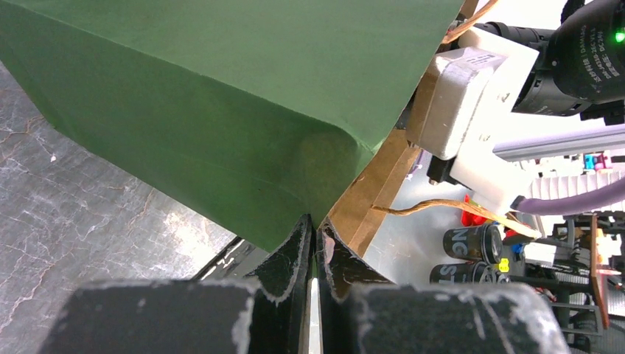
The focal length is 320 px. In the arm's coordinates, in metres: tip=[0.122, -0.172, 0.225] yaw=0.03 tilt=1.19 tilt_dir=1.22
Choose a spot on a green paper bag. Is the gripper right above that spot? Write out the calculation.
Green paper bag: at (237, 97)
Spot straight below the gripper: (265, 219)
Gap right in the picture ≈ -0.041 m
Gap up in the picture ≈ 0.048 m
Picture right, in the arm's axes = (cos(yaw), sin(yaw)) = (cos(0.03), sin(0.03)) = (1.000, 0.030)
Picture up, in the arm's axes = (-sin(yaw), cos(yaw)) = (-0.030, 1.000)
Move = gap right · picture right + gap up · picture up = -0.041 · (1.000, 0.030) + 0.048 · (-0.030, 1.000) = (-0.042, 0.047) m
Goal = tip + move = (0.122, -0.172) + (-0.042, 0.047) = (0.080, -0.125) m
Distance to move = √((-0.042)² + 0.047²) = 0.063 m
Lined up (within 0.02 m)? 0.063 ≥ 0.02, so no
